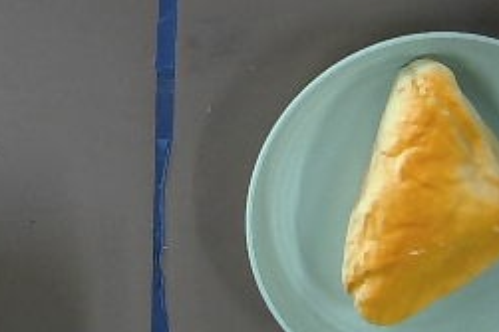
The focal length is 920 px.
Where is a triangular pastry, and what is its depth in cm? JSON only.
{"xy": [438, 215], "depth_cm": 45.7}
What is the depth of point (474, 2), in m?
0.490
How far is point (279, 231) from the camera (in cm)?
49.8
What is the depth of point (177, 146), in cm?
50.3
